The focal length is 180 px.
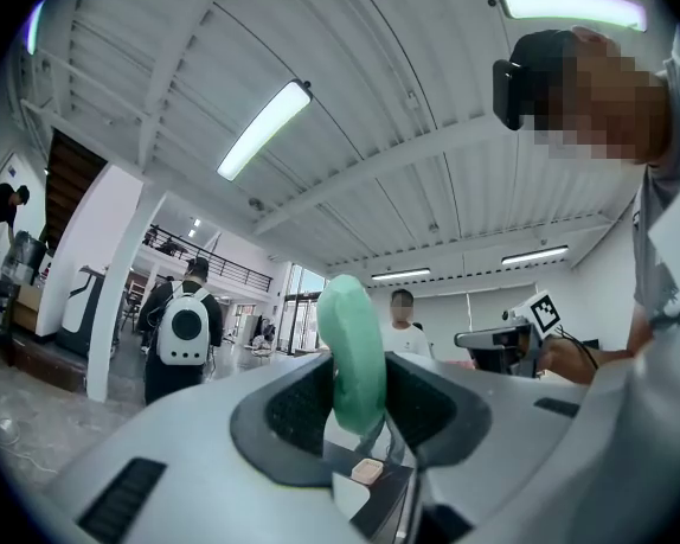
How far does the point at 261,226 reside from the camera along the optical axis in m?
2.580

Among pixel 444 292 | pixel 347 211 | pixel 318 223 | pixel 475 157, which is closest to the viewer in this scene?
pixel 475 157

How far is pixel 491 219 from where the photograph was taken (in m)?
1.965

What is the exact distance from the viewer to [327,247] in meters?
3.333

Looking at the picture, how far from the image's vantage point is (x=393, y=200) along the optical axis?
2.020 m

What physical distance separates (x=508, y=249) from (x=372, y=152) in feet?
10.270

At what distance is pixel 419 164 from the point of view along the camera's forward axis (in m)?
1.485

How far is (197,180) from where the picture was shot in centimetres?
192.7

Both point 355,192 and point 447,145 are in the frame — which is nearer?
point 447,145

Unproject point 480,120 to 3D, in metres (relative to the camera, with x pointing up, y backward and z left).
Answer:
(1.209, -0.904, -1.093)

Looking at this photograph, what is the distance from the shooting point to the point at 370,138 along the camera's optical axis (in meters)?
1.337

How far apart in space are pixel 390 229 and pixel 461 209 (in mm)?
1037

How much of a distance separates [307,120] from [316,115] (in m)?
0.096

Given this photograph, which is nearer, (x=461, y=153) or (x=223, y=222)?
(x=461, y=153)

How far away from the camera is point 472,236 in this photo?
2403mm

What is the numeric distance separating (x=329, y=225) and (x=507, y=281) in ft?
13.995

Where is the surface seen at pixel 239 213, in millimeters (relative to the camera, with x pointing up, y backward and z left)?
(914, -2594, 1601)

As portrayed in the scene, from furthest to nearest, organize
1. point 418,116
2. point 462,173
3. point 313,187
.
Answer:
point 313,187 > point 462,173 > point 418,116

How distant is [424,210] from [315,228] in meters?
1.629

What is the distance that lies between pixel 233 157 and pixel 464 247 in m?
3.207

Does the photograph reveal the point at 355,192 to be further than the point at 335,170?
Yes

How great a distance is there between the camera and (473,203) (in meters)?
1.792

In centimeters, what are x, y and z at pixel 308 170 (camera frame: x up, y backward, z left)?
(109.3, -175.9, 34.8)
